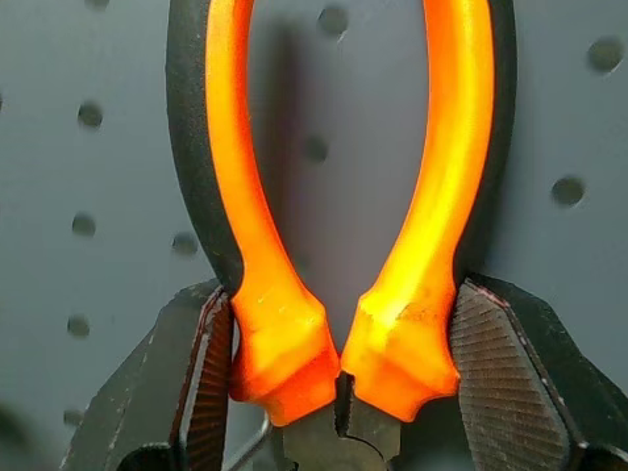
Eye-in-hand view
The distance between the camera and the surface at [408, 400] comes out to 9.1 centimetres.
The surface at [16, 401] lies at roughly 13.1 centimetres from the camera.
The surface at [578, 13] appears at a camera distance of 10.1 centimetres.
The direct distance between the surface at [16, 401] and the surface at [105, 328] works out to 3.7 centimetres.
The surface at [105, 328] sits 12.4 centimetres from the camera.
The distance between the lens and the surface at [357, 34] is 10.6 centimetres.
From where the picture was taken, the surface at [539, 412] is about 6.6 centimetres away.
